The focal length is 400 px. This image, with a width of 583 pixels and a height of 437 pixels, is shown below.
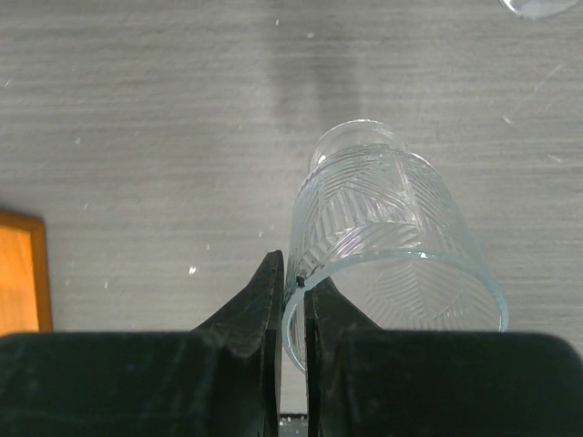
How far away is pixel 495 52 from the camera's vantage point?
9.52 inches

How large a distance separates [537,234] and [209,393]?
1.103ft

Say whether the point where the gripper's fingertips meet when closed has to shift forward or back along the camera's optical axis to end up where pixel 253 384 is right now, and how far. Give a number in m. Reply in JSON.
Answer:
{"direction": "back", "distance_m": 0.100}

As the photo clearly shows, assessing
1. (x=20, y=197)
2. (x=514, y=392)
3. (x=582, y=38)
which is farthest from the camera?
(x=20, y=197)

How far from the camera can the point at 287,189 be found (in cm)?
29.5

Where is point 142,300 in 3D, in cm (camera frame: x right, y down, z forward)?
(-13.3, 7.4, 35.6)

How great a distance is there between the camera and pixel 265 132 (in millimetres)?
275

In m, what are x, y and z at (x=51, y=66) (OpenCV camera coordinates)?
(-0.157, -0.100, 0.260)

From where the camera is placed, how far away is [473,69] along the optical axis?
0.247 metres

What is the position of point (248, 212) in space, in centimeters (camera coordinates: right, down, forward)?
(-3.3, -0.5, 30.6)

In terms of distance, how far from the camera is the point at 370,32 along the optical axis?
0.789 ft

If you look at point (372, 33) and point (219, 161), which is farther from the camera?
point (219, 161)

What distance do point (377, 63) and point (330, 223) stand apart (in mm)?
168

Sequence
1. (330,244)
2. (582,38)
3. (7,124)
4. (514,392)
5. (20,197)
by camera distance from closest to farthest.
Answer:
(514,392), (330,244), (582,38), (7,124), (20,197)

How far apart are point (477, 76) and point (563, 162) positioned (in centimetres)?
9.3

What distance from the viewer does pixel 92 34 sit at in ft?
0.818

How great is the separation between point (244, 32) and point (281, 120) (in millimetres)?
59

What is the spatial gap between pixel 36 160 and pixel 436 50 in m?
0.290

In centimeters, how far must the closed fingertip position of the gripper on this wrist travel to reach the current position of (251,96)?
15.3

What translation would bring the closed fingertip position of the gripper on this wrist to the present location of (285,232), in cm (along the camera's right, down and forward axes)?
(-0.6, -0.6, 16.4)

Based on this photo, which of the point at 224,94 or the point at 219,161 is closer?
the point at 224,94

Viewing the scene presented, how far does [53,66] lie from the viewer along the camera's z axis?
0.261m

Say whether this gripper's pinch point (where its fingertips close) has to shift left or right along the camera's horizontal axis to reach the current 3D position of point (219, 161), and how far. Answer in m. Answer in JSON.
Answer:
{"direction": "left", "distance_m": 0.053}

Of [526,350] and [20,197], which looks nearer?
[526,350]

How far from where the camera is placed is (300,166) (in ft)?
0.936

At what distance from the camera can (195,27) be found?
9.63 inches

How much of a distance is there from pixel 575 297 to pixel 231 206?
302 mm
